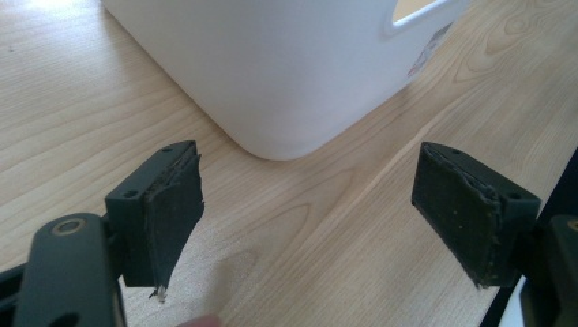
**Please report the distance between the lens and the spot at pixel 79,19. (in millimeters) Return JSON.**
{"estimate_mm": 219}

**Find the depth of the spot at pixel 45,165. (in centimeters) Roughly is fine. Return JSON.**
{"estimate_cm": 15}

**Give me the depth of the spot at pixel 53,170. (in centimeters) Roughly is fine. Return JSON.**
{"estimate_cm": 15}

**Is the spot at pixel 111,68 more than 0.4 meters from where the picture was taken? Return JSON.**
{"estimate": false}

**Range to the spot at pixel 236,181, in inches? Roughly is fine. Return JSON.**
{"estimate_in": 7}

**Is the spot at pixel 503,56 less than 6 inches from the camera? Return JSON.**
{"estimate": false}

